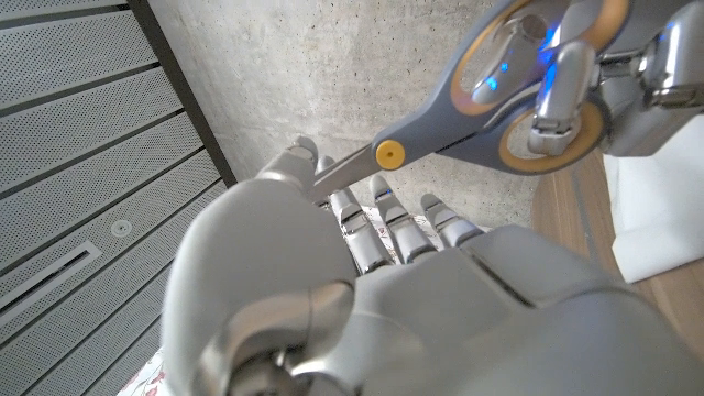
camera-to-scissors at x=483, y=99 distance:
11 centimetres
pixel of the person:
person not visible
